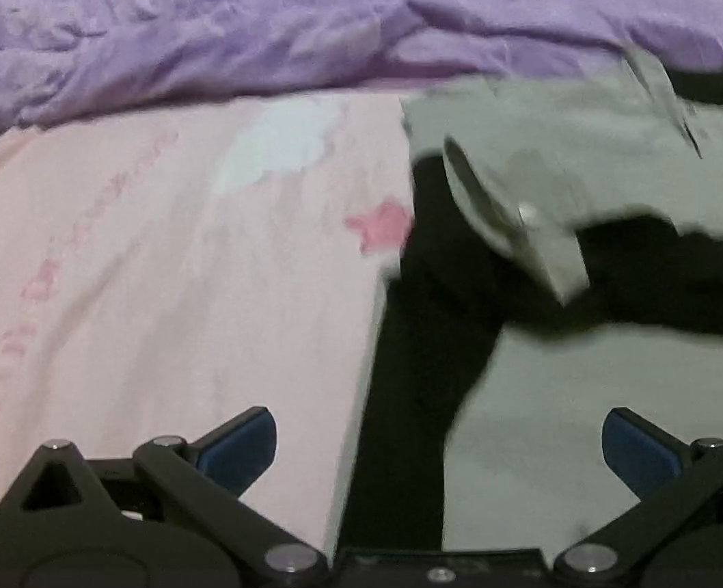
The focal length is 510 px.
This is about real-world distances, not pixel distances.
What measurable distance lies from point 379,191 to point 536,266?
138mm

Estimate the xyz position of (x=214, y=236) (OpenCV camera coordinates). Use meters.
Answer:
(-0.097, -0.037, 0.331)

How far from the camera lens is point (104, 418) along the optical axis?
9.24 inches

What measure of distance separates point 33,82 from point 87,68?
9.1 centimetres

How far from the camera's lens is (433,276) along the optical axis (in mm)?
266

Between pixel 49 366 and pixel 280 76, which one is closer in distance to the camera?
pixel 49 366

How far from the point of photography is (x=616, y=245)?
0.856 ft

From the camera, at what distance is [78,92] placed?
48.7 centimetres

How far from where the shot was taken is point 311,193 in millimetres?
358

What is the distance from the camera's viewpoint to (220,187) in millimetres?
373

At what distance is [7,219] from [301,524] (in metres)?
0.379

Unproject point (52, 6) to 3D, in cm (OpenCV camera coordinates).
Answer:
(-49.5, -42.9, 59.7)

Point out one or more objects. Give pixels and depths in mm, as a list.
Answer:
- crumpled purple duvet [295,5]: 547 mm
- black strip [412,389]: 227 mm
- pink bed sheet [125,266]: 317 mm
- grey sleeve cuff [521,224]: 267 mm

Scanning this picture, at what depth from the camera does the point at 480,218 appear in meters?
0.278

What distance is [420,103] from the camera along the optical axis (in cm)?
40.5

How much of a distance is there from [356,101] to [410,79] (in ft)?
0.223

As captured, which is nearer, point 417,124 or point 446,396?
point 446,396

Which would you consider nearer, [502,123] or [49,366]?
[49,366]
